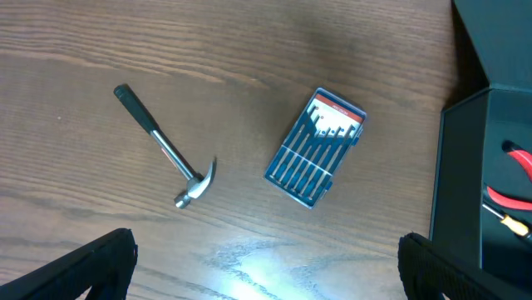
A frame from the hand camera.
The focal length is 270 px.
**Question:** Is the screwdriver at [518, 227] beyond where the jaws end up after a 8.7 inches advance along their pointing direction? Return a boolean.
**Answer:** false

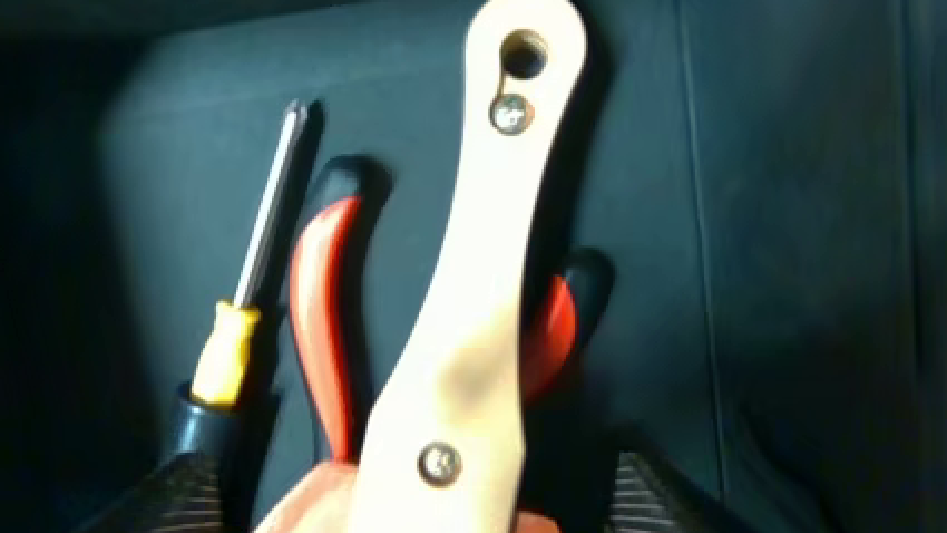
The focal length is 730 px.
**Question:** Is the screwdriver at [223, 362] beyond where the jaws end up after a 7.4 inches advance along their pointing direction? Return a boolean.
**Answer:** false

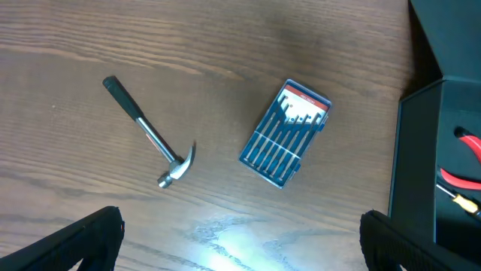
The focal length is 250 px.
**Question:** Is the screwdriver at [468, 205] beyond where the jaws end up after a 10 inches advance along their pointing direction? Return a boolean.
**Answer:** false

